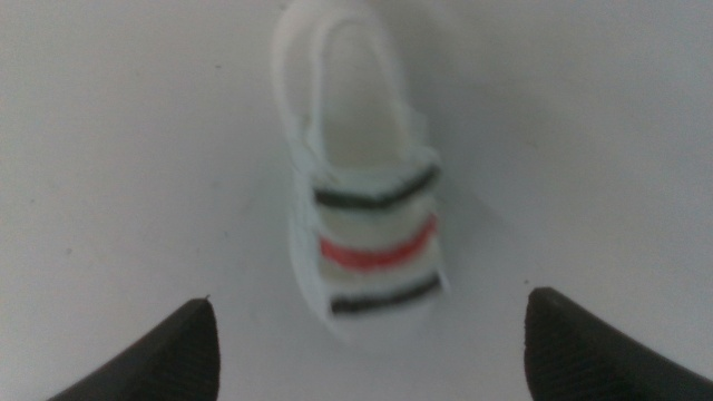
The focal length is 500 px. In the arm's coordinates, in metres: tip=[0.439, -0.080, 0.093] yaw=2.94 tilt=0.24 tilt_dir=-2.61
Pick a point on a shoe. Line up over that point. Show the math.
Shoe: at (362, 189)
Going straight down, the gripper lands at: (341, 249)
Offset right in the image ≈ 0.009 m
Offset up in the image ≈ 0.020 m
Image right, in the arm's axes = (cos(yaw), sin(yaw)) = (cos(2.94), sin(2.94)) = (-0.980, 0.200)
Image up, in the arm's axes = (-sin(yaw), cos(yaw)) = (-0.200, -0.980)
Move = offset right × image right + offset up × image up = 0.009 × (-0.980, 0.200) + 0.020 × (-0.200, -0.980) = (-0.013, -0.018) m
New position = tip + move = (0.439, -0.080) + (-0.013, -0.018) = (0.426, -0.098) m
Distance to move = √((-0.013)² + (-0.018)²) = 0.022 m
Already lined up (within 0.02 m)? 0.022 ≥ 0.02, so no
